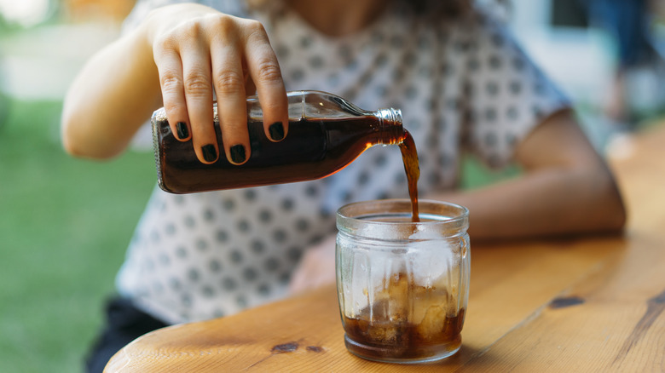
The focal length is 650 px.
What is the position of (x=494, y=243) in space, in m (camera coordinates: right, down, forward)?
(0.25, 0.09, 1.03)

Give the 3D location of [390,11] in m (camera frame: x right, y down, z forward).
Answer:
(0.12, -0.36, 1.34)

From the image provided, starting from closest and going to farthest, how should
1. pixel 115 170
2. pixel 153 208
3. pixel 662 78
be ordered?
pixel 153 208, pixel 115 170, pixel 662 78

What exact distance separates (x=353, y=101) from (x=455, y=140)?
0.74 ft

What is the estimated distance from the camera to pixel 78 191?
360 cm

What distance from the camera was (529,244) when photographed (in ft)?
3.41

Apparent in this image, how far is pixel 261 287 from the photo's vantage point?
1.22m

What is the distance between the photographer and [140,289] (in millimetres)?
1217

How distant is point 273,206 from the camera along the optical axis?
1.21 meters

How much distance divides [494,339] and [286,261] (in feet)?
2.04

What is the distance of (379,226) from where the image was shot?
24.0 inches

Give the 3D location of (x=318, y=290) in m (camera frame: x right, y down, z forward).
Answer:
(-0.02, 0.13, 0.83)

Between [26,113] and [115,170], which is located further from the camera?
[26,113]

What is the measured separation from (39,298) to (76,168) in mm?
1753

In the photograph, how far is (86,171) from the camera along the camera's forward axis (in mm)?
3967

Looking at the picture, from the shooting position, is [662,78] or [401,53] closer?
[401,53]

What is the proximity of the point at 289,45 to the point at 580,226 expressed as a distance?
62cm

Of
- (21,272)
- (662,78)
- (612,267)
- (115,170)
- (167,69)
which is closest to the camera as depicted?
(167,69)

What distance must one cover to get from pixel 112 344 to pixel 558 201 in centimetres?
78

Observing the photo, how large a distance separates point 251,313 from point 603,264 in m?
0.52

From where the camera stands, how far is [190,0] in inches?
43.2

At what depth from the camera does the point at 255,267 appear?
122cm

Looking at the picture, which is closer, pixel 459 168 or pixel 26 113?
pixel 459 168
